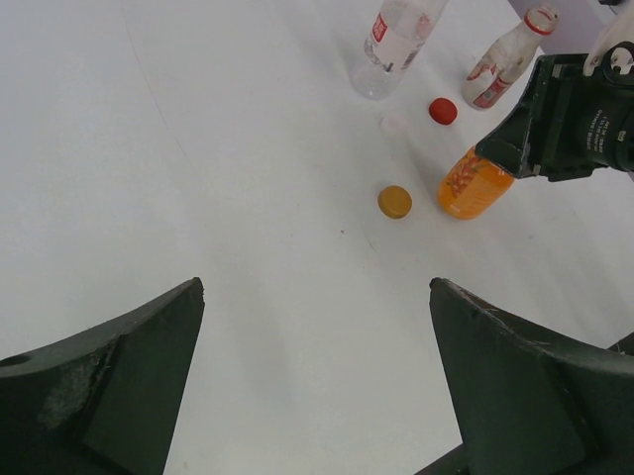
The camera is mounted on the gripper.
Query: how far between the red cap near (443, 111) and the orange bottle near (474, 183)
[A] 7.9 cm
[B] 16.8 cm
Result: [B] 16.8 cm
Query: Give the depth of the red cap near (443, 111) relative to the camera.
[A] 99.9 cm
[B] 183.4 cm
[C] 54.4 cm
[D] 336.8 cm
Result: [C] 54.4 cm
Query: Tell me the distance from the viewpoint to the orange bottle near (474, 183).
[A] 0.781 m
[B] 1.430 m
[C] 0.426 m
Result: [C] 0.426 m
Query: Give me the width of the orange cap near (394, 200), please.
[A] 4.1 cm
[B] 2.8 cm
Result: [A] 4.1 cm
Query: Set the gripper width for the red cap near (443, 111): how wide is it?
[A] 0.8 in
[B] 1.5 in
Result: [B] 1.5 in
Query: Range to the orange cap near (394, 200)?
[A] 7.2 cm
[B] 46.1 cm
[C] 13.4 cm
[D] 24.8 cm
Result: [B] 46.1 cm
